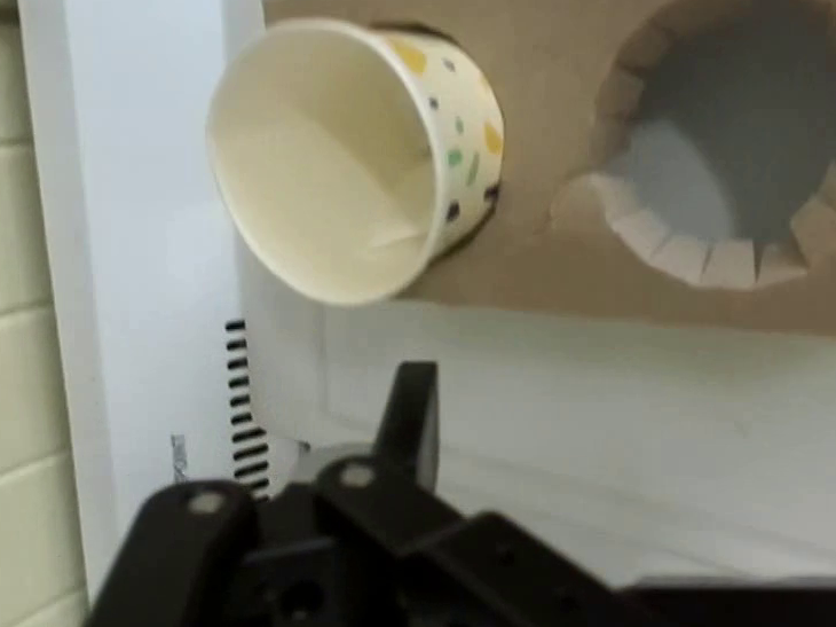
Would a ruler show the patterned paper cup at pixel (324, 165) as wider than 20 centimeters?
No
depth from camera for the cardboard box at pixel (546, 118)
256 millimeters
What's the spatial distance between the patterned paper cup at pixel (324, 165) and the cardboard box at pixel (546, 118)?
82 millimeters
